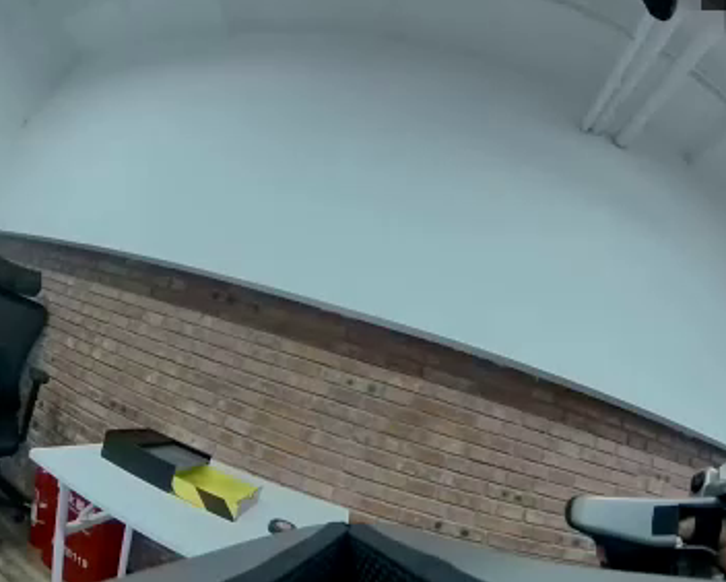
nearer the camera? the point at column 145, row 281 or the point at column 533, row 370 point at column 533, row 370
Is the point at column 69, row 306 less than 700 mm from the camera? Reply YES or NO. NO
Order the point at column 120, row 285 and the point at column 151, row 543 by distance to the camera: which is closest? point at column 151, row 543
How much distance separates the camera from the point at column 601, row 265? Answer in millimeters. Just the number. 1154
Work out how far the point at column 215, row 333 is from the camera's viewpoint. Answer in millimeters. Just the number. 1167
